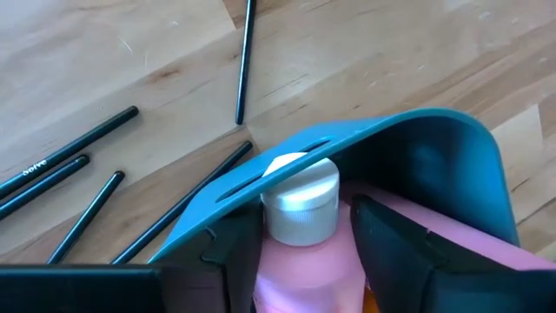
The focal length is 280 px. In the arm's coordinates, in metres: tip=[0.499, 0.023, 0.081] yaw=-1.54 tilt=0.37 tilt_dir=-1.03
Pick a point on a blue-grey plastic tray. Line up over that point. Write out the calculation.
Blue-grey plastic tray: pixel (434, 148)
Going straight down, the gripper lands at: (305, 207)
Error right in the picture: about 0.060 m
Error up in the picture: about 0.021 m
Picture right, in the arm's axes = (cos(yaw), sin(yaw)) = (cos(-1.54), sin(-1.54)) = (0.031, -1.000)
Picture up, in the arm's axes = (-sin(yaw), cos(yaw)) = (1.000, 0.031)
Move = error right * picture right + error up * picture up = 0.060 * (0.031, -1.000) + 0.021 * (1.000, 0.031) = (0.023, -0.059) m
New position = tip + move = (0.499, 0.023) + (0.023, -0.059) = (0.522, -0.036) m
Length of the move = sqrt(0.023^2 + (-0.059)^2) = 0.063 m
Lined up to begin with (within 0.02 m)? 0.063 >= 0.02, so no
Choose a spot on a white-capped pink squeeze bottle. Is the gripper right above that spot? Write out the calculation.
White-capped pink squeeze bottle: pixel (300, 262)
Going straight down, the gripper lands at: (305, 207)
Error right in the picture: about -0.008 m
Error up in the picture: about -0.013 m
Picture right, in the arm's axes = (cos(yaw), sin(yaw)) = (cos(-1.54), sin(-1.54)) = (0.031, -1.000)
Picture up, in the arm's axes = (-sin(yaw), cos(yaw)) = (1.000, 0.031)
Move = error right * picture right + error up * picture up = -0.008 * (0.031, -1.000) + (-0.013) * (1.000, 0.031) = (-0.013, 0.008) m
New position = tip + move = (0.499, 0.023) + (-0.013, 0.008) = (0.486, 0.031) m
Length of the move = sqrt((-0.013)^2 + 0.008^2) = 0.015 m
Lined up (within 0.02 m)? 0.015 < 0.02, so yes
